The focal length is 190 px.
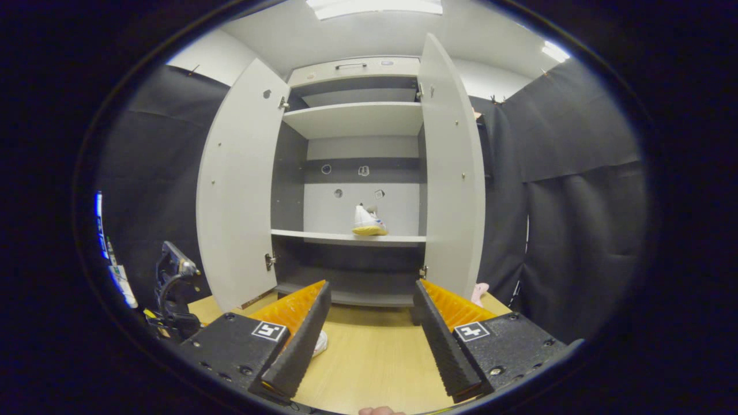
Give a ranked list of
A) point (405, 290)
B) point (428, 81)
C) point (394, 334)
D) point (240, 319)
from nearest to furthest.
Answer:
point (240, 319), point (428, 81), point (394, 334), point (405, 290)

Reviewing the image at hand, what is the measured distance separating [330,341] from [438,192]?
1.679ft

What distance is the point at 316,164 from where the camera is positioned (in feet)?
2.564

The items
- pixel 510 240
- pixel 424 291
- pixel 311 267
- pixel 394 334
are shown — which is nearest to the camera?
pixel 424 291

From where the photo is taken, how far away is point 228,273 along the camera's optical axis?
0.998ft

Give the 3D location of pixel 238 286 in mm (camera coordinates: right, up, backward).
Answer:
(-320, -205, -330)

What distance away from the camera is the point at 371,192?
75.8 cm

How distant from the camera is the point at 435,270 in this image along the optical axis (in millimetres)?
360

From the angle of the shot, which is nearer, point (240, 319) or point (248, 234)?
point (240, 319)

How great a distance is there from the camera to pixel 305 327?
0.079 meters

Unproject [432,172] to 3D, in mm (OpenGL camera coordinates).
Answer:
(151, 109, -425)

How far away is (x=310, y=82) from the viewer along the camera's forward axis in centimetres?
49.0

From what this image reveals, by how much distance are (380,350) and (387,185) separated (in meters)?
0.664

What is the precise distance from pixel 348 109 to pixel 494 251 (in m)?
1.151

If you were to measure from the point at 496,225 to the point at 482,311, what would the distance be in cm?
110.6

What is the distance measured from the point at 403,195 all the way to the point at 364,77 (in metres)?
0.556

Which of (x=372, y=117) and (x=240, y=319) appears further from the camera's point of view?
(x=372, y=117)

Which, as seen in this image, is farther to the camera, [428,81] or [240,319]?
[428,81]

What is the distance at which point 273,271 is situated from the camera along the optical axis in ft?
1.615

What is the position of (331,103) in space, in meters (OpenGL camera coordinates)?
(-0.174, 0.548, -0.677)

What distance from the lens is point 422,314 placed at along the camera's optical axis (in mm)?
111

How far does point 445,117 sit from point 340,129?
1.649 ft

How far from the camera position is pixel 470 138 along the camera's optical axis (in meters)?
0.208
